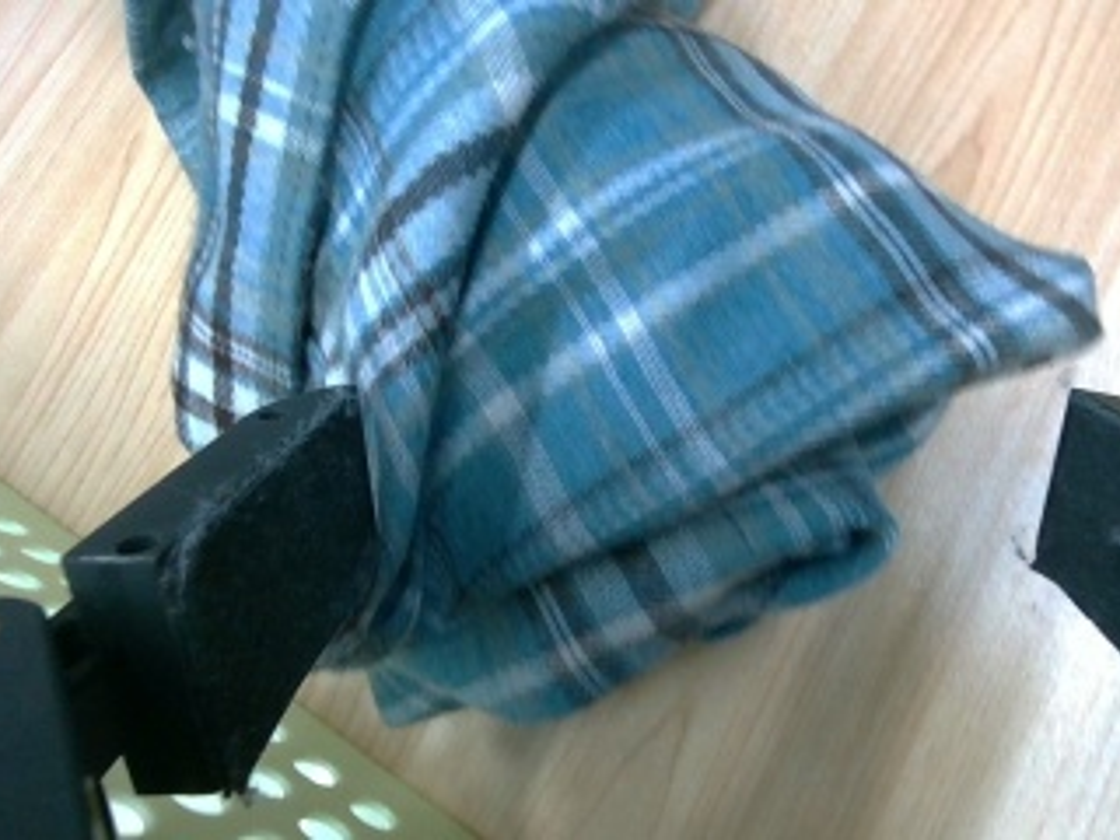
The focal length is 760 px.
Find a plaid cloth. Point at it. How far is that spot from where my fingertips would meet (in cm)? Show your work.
Where the fingertips would meet: at (709, 471), depth ~ 11.4 cm
Plaid cloth: at (656, 306), depth ~ 10.3 cm
Forward = object depth - fingertip depth = 10.3 - 11.4 = -1.1 cm
Right of the fingertips ~ -0.8 cm
Down from the fingertips ~ -2.3 cm
Distance = sqrt(forward**2 + right**2 + down**2) = sqrt((-1.1)**2 + (-0.8)**2 + (-2.3)**2) = 2.7 cm
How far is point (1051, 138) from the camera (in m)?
0.170
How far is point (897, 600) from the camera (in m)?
0.154
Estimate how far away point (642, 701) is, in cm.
16.0
